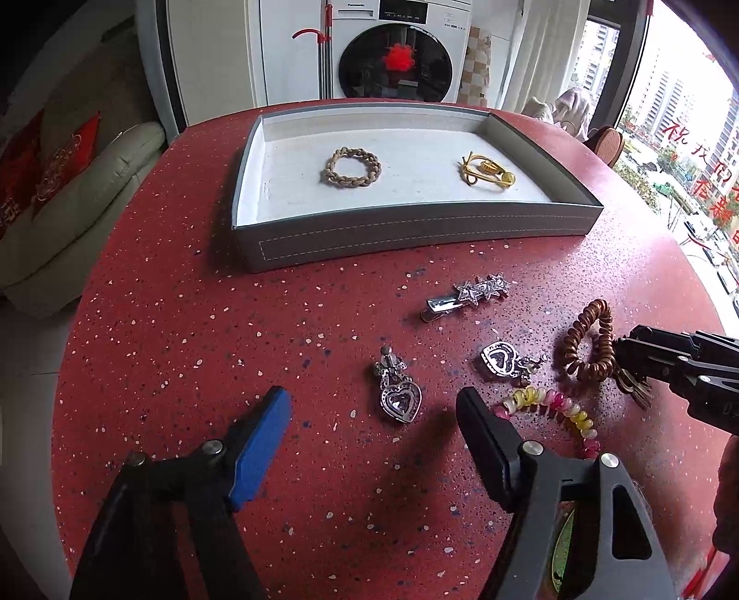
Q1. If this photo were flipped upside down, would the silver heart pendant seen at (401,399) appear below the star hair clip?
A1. no

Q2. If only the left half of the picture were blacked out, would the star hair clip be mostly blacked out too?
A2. no

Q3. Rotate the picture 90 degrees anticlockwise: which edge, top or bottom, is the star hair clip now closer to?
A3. top

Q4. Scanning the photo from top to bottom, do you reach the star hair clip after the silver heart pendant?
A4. no

